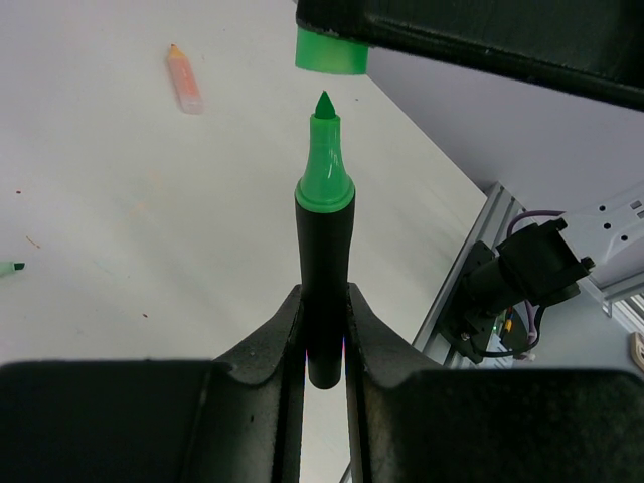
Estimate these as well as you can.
1. How much distance separates the camera from the black pen @ [324, 257]? In cm, please.
Roughly 11.2 centimetres from the viewpoint.
2. How much distance separates the camera from the spot at pixel [442, 97]? In cm, please.
Roughly 71.6 centimetres from the viewpoint.
3. How much distance separates the camera from the spot at pixel [109, 351]? In cm, please.
Roughly 28.2 centimetres from the viewpoint.
4. How much distance separates the camera from the spot at pixel [29, 123]? In cm, please.
Roughly 33.5 centimetres from the viewpoint.
5. How much distance separates the camera from the spot at pixel [179, 185]? In cm, please.
Roughly 38.3 centimetres from the viewpoint.
